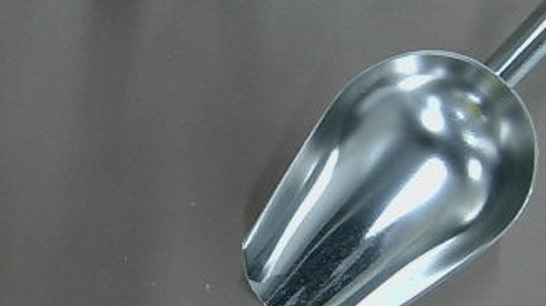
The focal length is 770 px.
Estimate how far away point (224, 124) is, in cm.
39.5
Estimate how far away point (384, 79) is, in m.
0.357
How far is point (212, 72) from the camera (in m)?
0.397
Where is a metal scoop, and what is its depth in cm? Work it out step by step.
Pixel: (399, 209)
Endpoints: (415, 52), (524, 206)
Apparent size = sqrt((524 - 415)**2 + (206 - 52)**2) = 189 px
Real size ~ 8.5 cm
Depth = focal length * real size / apparent size = 770 * 8.5 / 189 = 34.6 cm
